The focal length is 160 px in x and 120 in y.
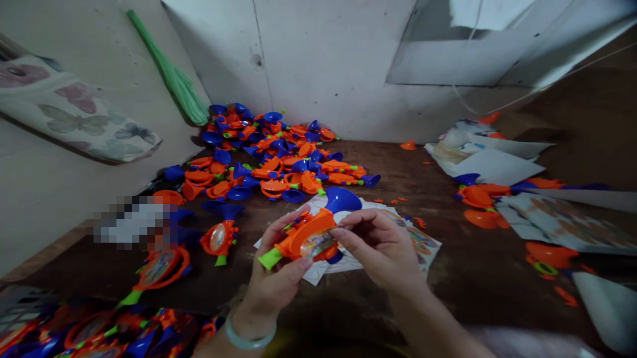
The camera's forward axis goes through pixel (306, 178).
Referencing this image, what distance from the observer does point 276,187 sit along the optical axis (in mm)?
461

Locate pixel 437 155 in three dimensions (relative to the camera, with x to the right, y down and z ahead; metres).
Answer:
(0.557, -0.127, 0.664)

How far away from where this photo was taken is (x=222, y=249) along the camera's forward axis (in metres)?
0.337

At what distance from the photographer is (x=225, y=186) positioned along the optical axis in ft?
1.579

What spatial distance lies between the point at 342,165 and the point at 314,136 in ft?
0.751

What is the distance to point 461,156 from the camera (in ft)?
1.916

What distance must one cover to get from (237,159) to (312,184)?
0.426m

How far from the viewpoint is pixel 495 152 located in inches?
20.30

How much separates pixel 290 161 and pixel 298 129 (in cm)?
26.8

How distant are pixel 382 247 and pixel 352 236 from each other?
0.035 m

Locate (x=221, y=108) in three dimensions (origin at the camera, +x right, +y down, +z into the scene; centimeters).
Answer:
(-36.5, -39.4, 66.9)

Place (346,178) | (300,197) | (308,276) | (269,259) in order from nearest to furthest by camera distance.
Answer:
(269,259), (308,276), (300,197), (346,178)

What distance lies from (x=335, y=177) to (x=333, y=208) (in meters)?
0.273

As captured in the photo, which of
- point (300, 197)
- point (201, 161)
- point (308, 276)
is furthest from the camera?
point (201, 161)

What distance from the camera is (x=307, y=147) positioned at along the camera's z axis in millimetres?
628

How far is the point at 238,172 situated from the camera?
0.482 metres

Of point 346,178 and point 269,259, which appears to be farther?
point 346,178

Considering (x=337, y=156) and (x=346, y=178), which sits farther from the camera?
(x=337, y=156)

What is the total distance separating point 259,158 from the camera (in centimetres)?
62.5

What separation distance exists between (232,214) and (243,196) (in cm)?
8.1

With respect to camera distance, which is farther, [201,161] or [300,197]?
[201,161]

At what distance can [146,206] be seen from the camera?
0.463m

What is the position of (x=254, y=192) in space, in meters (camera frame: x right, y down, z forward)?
(-0.159, 0.059, 0.481)
